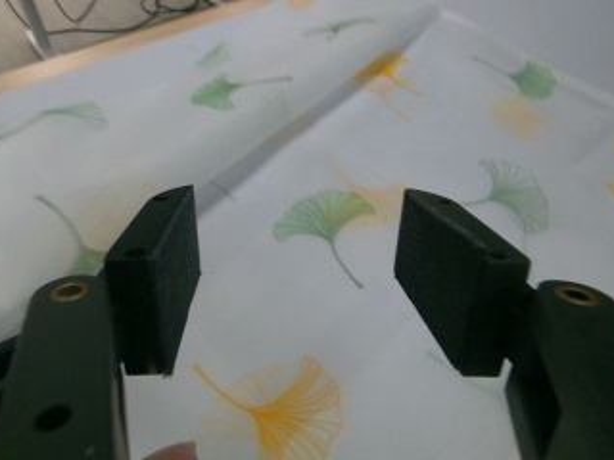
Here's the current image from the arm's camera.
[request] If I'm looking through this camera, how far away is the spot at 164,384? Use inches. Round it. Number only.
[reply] 6
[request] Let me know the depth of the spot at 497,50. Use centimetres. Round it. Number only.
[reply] 35
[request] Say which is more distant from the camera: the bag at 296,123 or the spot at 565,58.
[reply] spot at 565,58
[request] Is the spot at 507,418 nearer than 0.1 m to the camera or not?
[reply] No.
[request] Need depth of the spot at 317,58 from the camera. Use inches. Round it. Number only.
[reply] 13
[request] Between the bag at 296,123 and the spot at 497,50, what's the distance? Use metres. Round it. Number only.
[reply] 0.19
